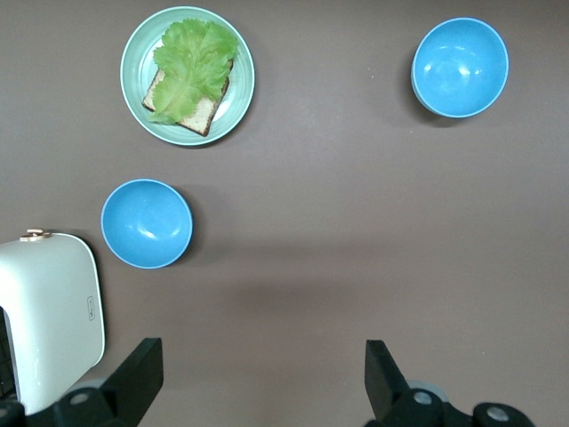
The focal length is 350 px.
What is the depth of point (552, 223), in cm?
55.8
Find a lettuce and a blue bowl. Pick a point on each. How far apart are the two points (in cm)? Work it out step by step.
Lettuce: pixel (196, 51), depth ≈ 50.2 cm
Blue bowl: pixel (459, 70), depth ≈ 51.9 cm
Offset in the image plane ≈ 39.4 cm
Depth offset = 51.9 - 50.2 = 1.7 cm
Straight-line distance = sqrt(offset in the image plane^2 + depth offset^2) = sqrt(39.4^2 + 1.7^2) = 39.4 cm
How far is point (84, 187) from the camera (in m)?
0.551
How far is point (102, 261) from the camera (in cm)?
56.7
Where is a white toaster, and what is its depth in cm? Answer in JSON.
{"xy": [50, 295], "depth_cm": 45.1}
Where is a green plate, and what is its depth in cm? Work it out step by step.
Position in the image: (139, 68)
Edge pixels: (138, 26), (235, 124)
Size in the image = sqrt((235 - 138)^2 + (124 - 26)^2) = 138 px
Physical size ≈ 19.9 cm
Distance from the camera = focal length * physical size / size in the image = 350 * 19.9 / 138 = 50.5 cm
